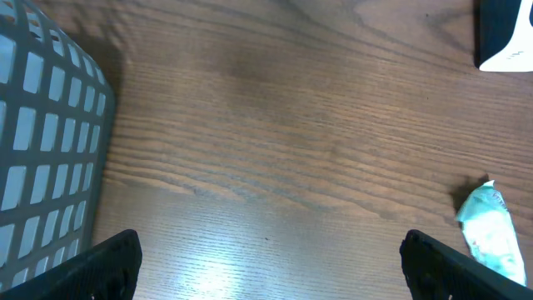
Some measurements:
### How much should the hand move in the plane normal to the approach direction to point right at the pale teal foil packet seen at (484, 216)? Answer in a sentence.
Move the gripper 24.7 centimetres to the right and 13.0 centimetres down.

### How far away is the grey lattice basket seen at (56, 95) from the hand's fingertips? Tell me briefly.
18.9 centimetres in a straight line.

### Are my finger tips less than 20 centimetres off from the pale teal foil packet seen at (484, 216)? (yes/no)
No.

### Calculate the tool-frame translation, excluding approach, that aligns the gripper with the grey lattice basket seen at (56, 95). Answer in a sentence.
The sideways and vertical offset from the gripper's axis to the grey lattice basket seen at (56, 95) is 14.9 centimetres to the left and 2.4 centimetres up.

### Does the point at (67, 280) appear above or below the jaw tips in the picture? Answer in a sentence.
In the picture, the point at (67, 280) is below the jaw tips.

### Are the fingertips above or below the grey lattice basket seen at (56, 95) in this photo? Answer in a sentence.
In the photo, the fingertips are below the grey lattice basket seen at (56, 95).

